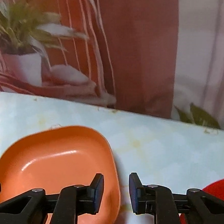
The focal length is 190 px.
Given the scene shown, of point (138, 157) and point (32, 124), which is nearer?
point (138, 157)

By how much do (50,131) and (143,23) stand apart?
191 mm

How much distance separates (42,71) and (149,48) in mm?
238

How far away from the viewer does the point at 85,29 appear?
28.6 cm

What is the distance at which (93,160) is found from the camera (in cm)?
21.2

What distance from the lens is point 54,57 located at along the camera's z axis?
0.355 metres

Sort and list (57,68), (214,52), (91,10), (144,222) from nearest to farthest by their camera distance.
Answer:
(144,222)
(214,52)
(91,10)
(57,68)

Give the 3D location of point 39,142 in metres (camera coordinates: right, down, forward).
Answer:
(-0.092, 0.036, 0.227)

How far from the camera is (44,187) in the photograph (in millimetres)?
199

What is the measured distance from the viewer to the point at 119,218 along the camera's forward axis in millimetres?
170

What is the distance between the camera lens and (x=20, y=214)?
0.060 meters

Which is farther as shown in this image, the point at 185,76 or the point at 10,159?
the point at 185,76

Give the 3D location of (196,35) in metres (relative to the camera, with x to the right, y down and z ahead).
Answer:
(0.111, -0.105, 0.224)

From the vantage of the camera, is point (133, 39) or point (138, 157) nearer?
point (138, 157)

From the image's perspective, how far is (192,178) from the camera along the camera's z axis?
0.630 feet

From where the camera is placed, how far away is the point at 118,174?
21.0 centimetres

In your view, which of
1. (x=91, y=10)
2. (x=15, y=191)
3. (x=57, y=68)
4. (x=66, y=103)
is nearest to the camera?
(x=15, y=191)

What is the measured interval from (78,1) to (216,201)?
0.293 m

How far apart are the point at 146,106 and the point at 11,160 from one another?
0.251m

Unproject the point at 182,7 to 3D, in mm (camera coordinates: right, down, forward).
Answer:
(87, -136, 205)

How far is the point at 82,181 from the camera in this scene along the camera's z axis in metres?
0.198

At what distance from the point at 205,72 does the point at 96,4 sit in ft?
0.612

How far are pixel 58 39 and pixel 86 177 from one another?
247 mm
